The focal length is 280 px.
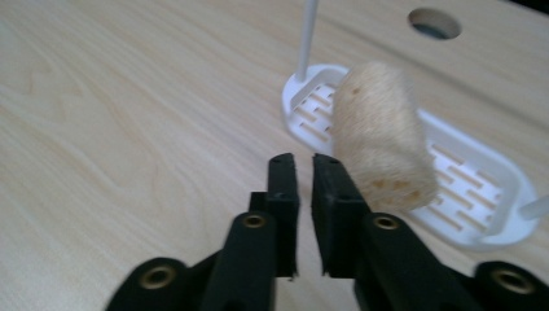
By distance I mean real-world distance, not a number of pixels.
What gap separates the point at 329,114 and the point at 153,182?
0.127 m

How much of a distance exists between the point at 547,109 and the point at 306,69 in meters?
0.189

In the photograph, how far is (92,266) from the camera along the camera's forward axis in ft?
0.491

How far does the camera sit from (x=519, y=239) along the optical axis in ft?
0.485

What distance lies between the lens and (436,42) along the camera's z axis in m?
0.249

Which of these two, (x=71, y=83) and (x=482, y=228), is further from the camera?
(x=71, y=83)

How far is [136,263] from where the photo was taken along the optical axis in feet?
0.496

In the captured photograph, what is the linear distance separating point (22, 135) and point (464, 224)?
0.289 m

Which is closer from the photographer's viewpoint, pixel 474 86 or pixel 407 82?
pixel 407 82

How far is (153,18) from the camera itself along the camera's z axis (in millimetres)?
255

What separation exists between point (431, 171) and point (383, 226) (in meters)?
0.082

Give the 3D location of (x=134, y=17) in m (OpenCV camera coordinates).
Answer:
(-0.128, -0.126, 0.255)

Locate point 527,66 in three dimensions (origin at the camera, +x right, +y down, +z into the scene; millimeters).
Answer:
(214, -75, 236)

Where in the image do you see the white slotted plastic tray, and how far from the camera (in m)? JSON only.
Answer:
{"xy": [473, 188], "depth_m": 0.177}

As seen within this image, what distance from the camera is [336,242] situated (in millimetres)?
74

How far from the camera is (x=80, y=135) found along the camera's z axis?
19.0 centimetres

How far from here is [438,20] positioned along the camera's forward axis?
10.65 inches

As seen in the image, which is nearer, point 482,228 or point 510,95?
point 482,228
